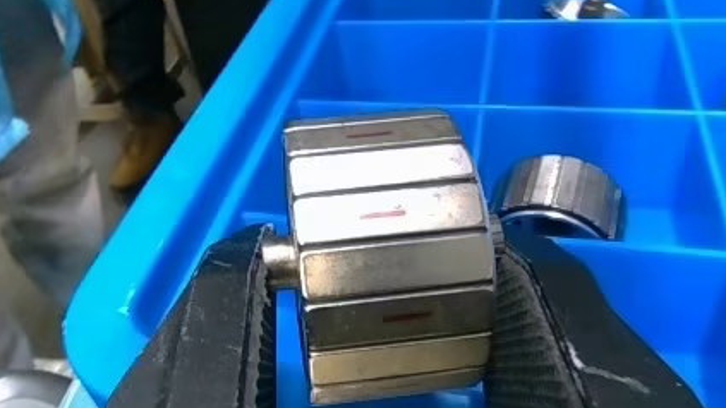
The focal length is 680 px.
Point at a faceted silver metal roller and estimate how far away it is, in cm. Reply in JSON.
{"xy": [387, 256], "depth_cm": 8.2}
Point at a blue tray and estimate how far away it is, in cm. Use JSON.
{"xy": [465, 36], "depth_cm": 20.7}
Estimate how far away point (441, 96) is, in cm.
21.9
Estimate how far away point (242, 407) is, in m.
0.066
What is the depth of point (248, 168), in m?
0.160
